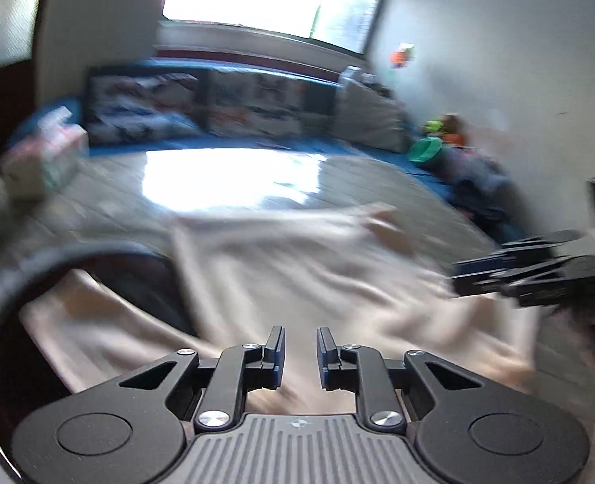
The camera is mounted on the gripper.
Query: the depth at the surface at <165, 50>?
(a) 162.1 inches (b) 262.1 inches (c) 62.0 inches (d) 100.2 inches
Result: c
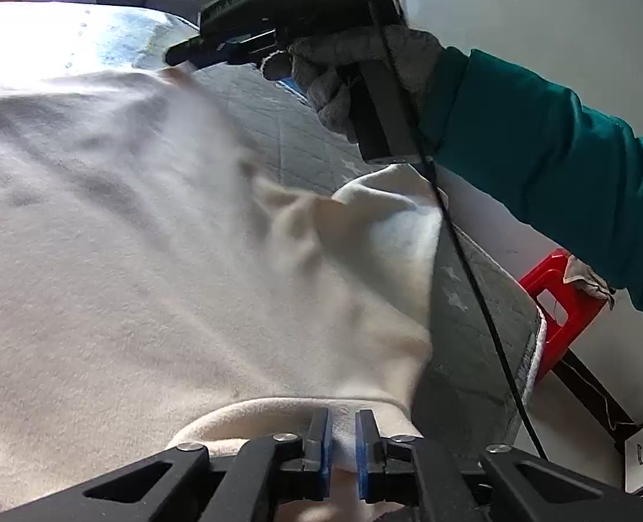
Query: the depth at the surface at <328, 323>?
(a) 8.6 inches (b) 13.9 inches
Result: a
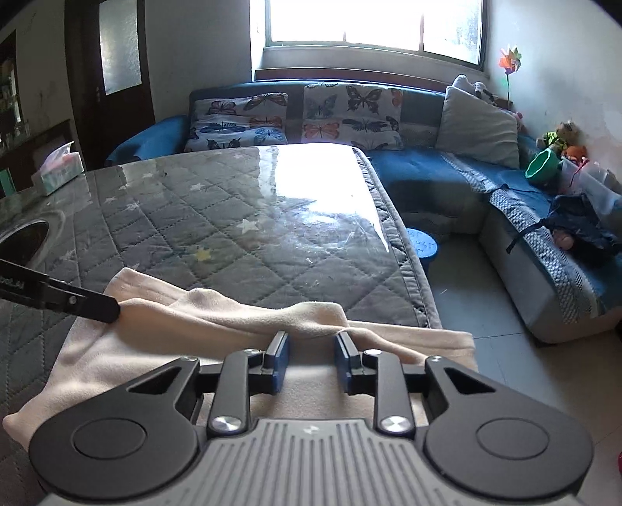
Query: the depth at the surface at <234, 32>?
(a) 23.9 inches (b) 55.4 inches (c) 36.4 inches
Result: b
